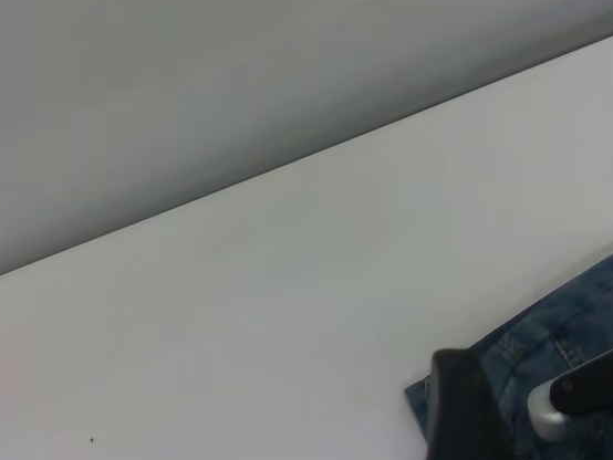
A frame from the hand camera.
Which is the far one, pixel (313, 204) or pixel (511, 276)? pixel (313, 204)
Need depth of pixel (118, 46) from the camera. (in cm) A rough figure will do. 51
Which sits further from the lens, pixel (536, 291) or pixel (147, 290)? pixel (147, 290)
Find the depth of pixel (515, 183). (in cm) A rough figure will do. 54
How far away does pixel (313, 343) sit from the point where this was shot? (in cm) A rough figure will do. 49
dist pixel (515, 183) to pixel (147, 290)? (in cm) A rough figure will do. 31
